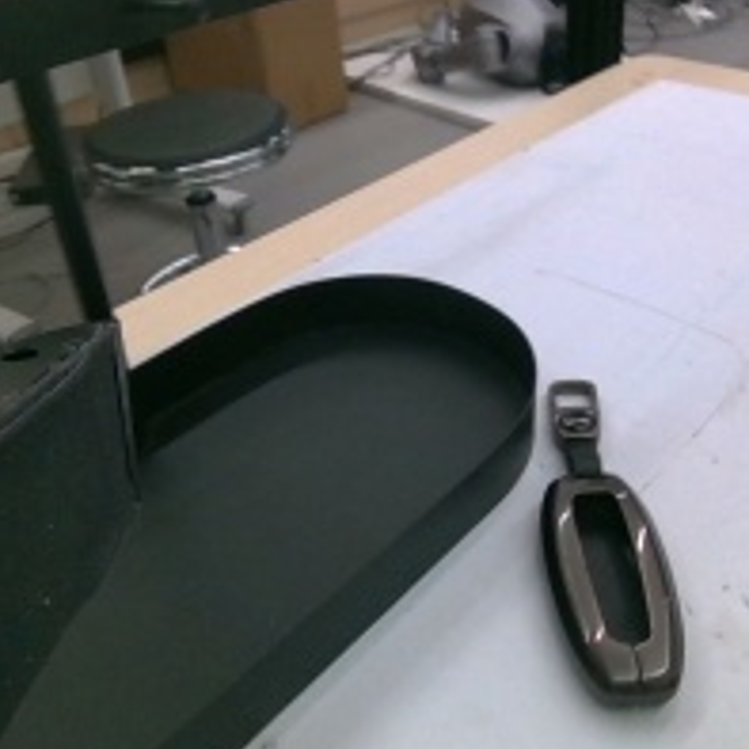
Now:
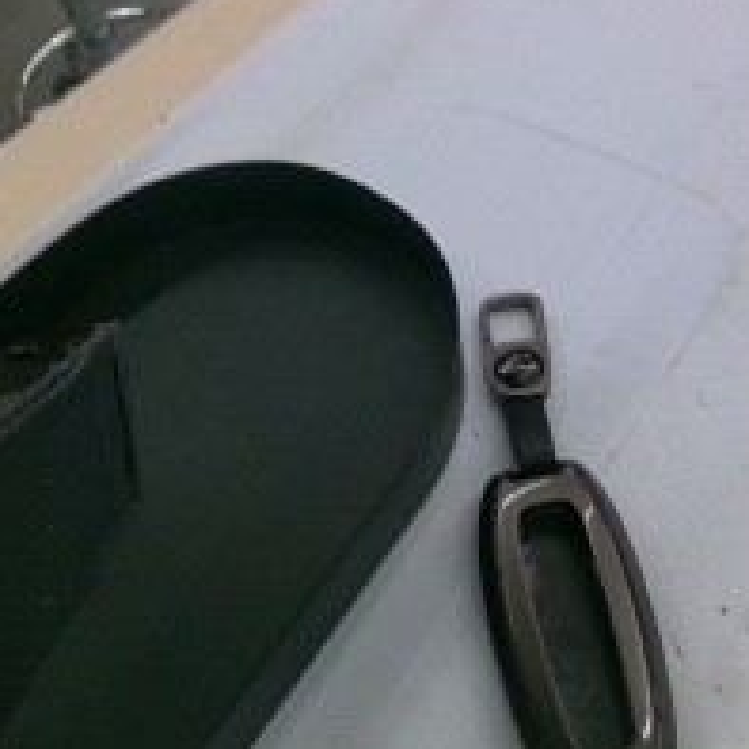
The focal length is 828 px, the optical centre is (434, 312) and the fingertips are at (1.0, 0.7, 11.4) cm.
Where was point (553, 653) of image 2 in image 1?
[593, 583]
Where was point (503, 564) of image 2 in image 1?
[560, 527]
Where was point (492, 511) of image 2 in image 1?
[552, 498]
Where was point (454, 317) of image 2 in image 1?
[530, 381]
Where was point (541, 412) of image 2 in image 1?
[593, 449]
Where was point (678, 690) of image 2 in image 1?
[687, 631]
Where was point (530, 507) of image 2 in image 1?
[581, 495]
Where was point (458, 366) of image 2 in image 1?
[529, 418]
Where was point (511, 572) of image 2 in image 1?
[565, 531]
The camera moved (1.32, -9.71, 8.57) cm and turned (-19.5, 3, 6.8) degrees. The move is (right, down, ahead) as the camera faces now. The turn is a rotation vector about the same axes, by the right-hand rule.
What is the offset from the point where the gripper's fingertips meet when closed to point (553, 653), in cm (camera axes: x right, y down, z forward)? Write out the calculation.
Same point in image 1: (593, 583)
Lens distortion: small
With the camera's turn undone = (593, 583) rotated by (19.5, -3, -6.8) degrees = (555, 275)
Parallax in y = 275 - 653 = -378 px
Pixels from centre = 275 - 312 = -37 px
Depth = (focal length * move down - pixels from centre * move ahead) / parallax = (828 * (-9.71) - (-37) * 8.57) / (-378) = (-8039.88 - (-317.09)) / (-378) = -7722.79 / (-378) = 20.4 cm
Right of the camera = (x - centre x) * depth / focal length = (553 - 434) * 20.4 / 828 = 2.9 cm
Down from the camera = (y - centre y) * depth / focal length = (653 - 312) * 20.4 / 828 = 8.4 cm
From the fingertips = (right, down, depth) - fingertips = (2.9, 8.4, 20.4) - (1.0, 0.7, 11.4) = (1.9, 7.7, 9.0) cm
Between the fingers? no
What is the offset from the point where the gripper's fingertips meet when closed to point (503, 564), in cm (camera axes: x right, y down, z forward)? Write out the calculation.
Same point in image 1: (560, 527)
Lens distortion: small
With the camera's turn undone = (560, 527) rotated by (19.5, -3, -6.8) degrees = (520, 227)
Parallax in y = 227 - 564 = -337 px
Pixels from centre = 227 - 312 = -85 px
Depth = (focal length * move down - pixels from centre * move ahead) / parallax = (828 * (-9.71) - (-85) * 8.57) / (-337) = (-8039.88 - (-728.45)) / (-337) = -7311.43 / (-337) = 21.7 cm
Right of the camera = (x - centre x) * depth / focal length = (503 - 434) * 21.7 / 828 = 1.8 cm
Down from the camera = (y - centre y) * depth / focal length = (564 - 312) * 21.7 / 828 = 6.6 cm
From the fingertips = (right, down, depth) - fingertips = (1.8, 6.6, 21.7) - (1.0, 0.7, 11.4) = (0.8, 5.9, 10.3) cm
Between the fingers? no
